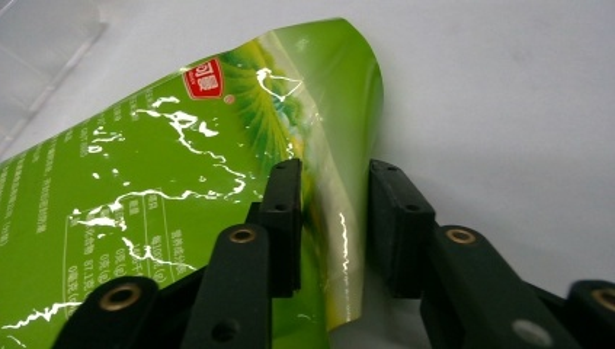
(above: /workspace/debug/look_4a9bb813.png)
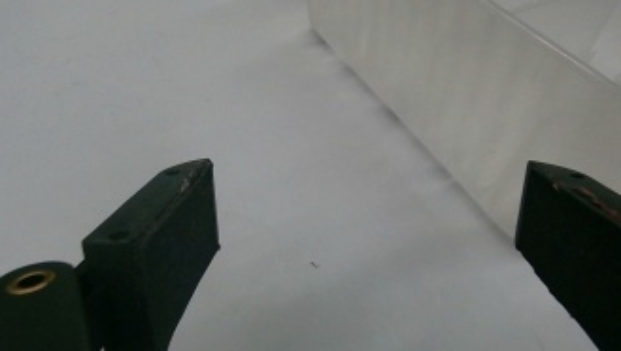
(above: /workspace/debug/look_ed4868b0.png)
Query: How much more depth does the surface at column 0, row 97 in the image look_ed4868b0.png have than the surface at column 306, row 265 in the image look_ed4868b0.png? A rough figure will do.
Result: 0.07 m.
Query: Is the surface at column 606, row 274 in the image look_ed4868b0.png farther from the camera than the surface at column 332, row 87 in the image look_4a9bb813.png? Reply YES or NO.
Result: NO.
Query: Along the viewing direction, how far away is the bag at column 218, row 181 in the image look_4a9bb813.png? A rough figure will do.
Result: 0.12 m.
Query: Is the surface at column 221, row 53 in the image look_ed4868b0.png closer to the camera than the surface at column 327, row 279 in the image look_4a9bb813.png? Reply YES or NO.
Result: NO.
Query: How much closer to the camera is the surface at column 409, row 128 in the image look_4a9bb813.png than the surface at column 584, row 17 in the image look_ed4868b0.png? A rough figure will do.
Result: 0.08 m.
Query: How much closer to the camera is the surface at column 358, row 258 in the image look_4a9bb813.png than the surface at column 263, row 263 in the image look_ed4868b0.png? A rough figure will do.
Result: 0.09 m.
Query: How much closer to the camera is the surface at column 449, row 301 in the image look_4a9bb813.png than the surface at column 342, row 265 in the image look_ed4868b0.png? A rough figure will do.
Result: 0.11 m.
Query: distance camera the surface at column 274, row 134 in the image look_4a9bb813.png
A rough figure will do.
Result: 0.12 m.
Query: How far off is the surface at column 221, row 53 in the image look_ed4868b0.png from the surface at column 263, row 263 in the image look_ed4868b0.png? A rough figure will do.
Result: 0.15 m.
